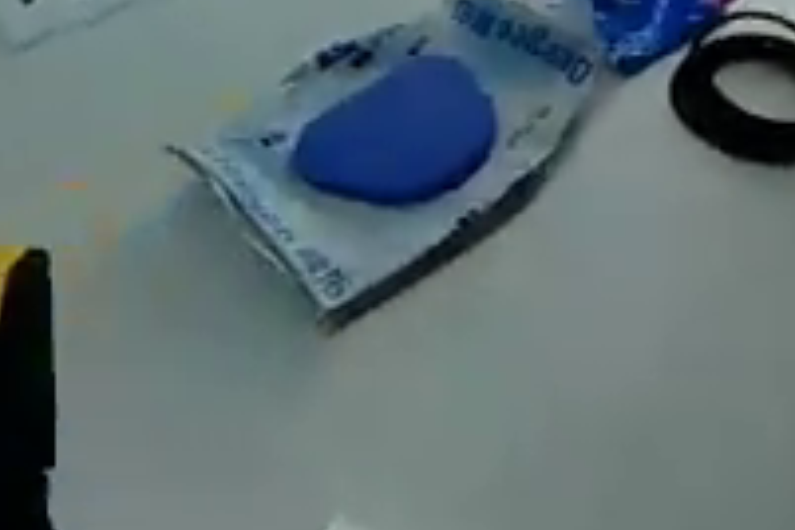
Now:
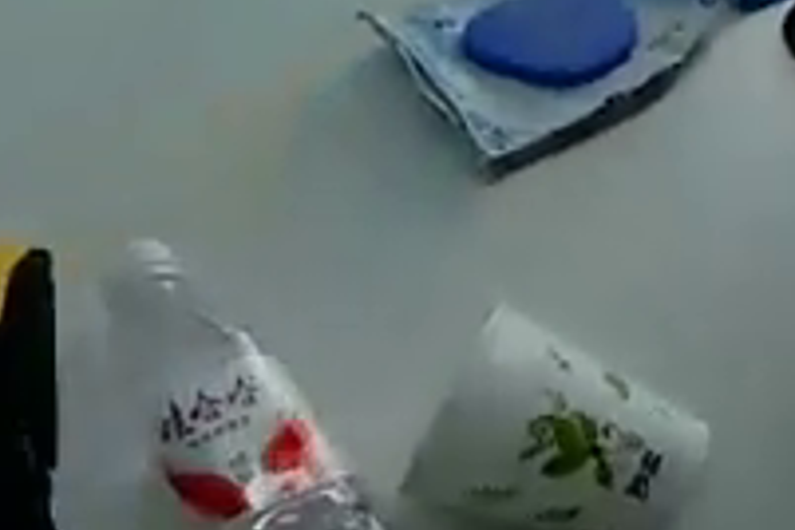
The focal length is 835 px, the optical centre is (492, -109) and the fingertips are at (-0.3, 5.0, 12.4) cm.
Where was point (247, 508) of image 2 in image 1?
out of view
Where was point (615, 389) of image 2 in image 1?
out of view
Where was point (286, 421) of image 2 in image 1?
out of view
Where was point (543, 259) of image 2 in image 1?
[391, 431]
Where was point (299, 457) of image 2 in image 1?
out of view
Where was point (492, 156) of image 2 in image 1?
[329, 306]
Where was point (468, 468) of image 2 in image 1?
out of view
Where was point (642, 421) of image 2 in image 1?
out of view
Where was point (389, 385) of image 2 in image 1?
out of view
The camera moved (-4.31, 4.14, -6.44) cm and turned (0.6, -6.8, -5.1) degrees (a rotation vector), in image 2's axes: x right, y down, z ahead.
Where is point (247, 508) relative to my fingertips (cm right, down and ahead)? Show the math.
Match in image 1: out of view, so can't triangulate
Depth ≈ 17.2 cm
Right of the camera ≈ -6.6 cm
Down from the camera ≈ 16.6 cm
Offset = (right, down, depth) − fingertips = (-6.6, 16.6, 17.2) − (-0.3, 5.0, 12.4) = (-6.3, 11.6, 4.8) cm
Between the fingers? no
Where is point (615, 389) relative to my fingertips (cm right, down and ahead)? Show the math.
Match in image 1: out of view, so can't triangulate
Depth ≈ 22.5 cm
Right of the camera ≈ 3.8 cm
Down from the camera ≈ 15.6 cm
Offset = (right, down, depth) − fingertips = (3.8, 15.6, 22.5) − (-0.3, 5.0, 12.4) = (4.1, 10.6, 10.1) cm
Between the fingers? no
